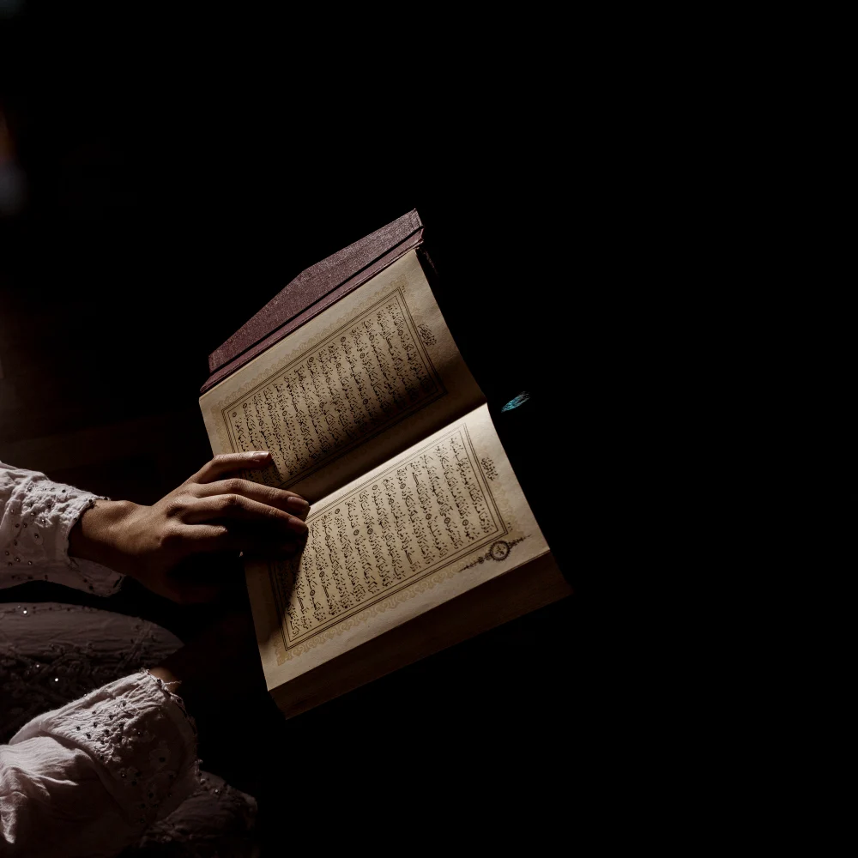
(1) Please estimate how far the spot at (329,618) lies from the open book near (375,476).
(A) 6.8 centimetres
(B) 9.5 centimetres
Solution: B
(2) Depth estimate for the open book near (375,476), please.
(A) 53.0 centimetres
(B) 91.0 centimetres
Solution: A
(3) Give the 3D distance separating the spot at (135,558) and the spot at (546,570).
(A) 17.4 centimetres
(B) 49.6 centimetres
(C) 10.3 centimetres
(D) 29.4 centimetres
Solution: D
